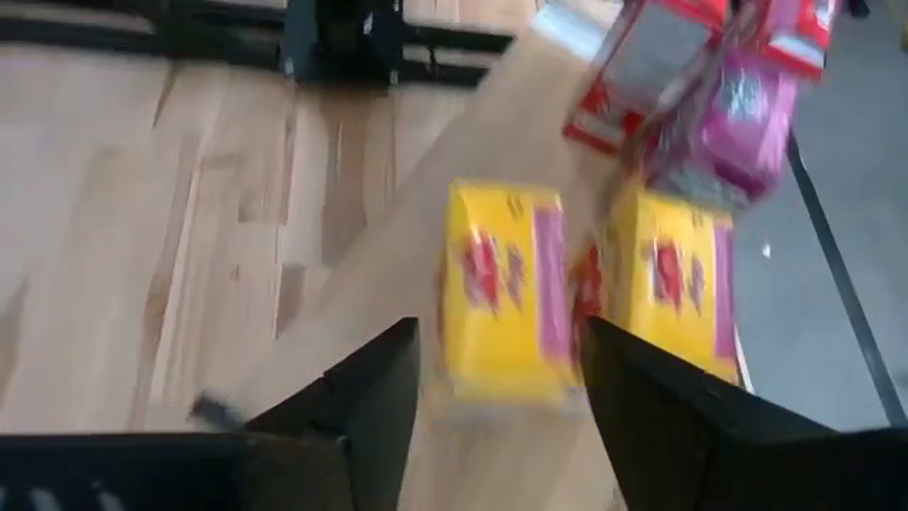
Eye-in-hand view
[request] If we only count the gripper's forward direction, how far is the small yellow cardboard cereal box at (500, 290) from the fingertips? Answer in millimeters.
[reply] Along where the gripper points, the separation between its tips and the small yellow cardboard cereal box at (500, 290) is 24 millimeters.
